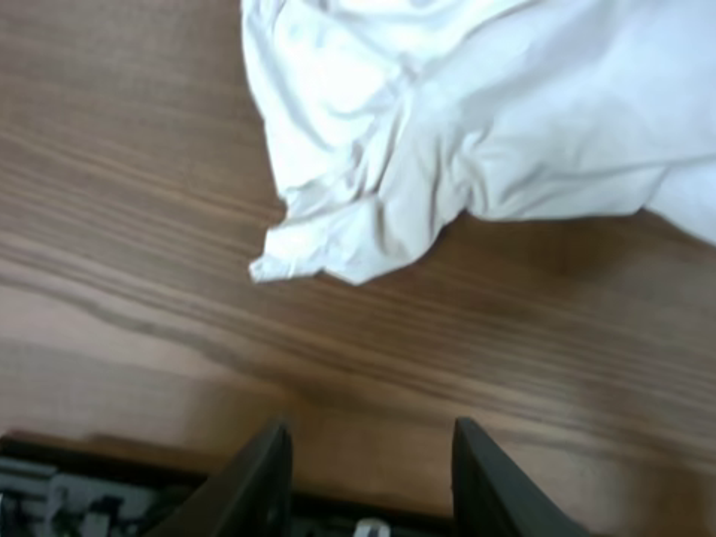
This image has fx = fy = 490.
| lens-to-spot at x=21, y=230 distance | 31.5 cm |
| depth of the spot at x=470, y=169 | 31.0 cm |
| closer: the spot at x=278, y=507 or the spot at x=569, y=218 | the spot at x=278, y=507 |
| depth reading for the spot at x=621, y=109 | 30.1 cm |
